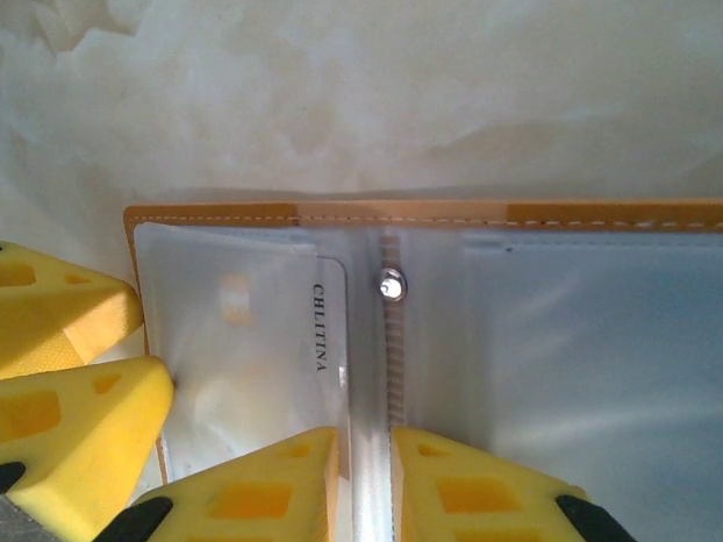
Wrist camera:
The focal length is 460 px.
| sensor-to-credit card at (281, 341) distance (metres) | 0.107 |
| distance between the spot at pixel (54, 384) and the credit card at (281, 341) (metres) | 0.047 |
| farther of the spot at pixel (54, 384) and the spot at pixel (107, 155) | spot at pixel (107, 155) |
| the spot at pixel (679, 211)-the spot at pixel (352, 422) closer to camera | spot at pixel (679, 211) |
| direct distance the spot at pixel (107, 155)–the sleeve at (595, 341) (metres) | 0.127 |
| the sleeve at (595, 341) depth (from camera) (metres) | 0.074 |
